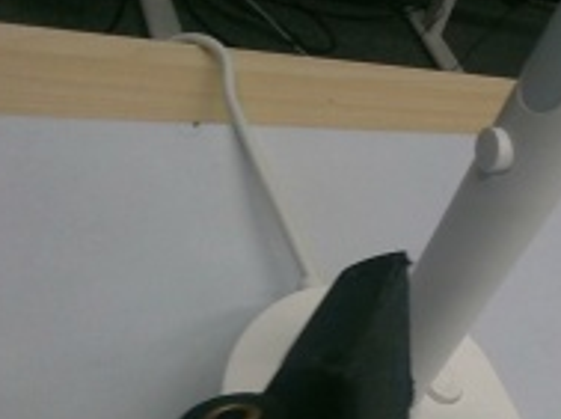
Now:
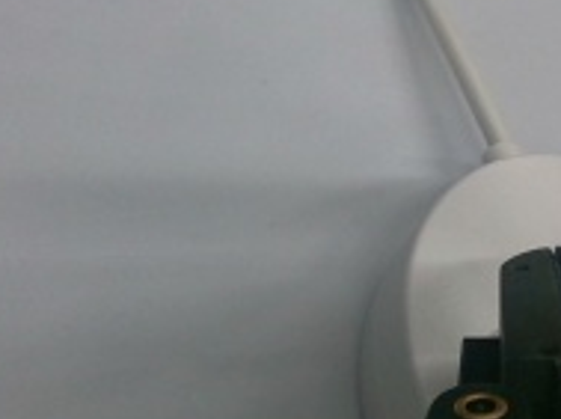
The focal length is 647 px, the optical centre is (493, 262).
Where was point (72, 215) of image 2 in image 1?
[9, 361]
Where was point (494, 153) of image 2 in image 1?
[303, 284]
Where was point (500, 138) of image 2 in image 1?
[308, 272]
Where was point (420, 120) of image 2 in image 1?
[260, 265]
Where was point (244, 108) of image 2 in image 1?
[128, 274]
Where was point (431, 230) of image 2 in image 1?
[242, 345]
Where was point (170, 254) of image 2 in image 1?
[76, 379]
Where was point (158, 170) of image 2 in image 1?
[67, 325]
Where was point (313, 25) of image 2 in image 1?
[180, 207]
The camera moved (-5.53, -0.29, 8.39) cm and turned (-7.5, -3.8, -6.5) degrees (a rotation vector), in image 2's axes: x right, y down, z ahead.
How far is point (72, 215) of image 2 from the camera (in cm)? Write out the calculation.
Match in image 1: (9, 361)
Lens distortion: too large to triangulate
Depth by eye ≈ 13.0 cm
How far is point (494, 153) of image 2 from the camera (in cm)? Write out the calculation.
Match in image 1: (303, 284)
Lens distortion: small
Without the rotation = (303, 284) rotated by (7.5, 3.8, 6.5) degrees = (351, 181)
Parallax in x = 351 − 494 = -143 px
Pixels from centre = 351 − 493 = -142 px
Depth = (focal length × move right − pixels from centre × move ahead) / parallax = (647 × (-5.53) − (-142) × 8.39) / (-143) = (-3577.91 − (-1191.38)) / (-143) = -2386.53 / (-143) = 16.7 cm
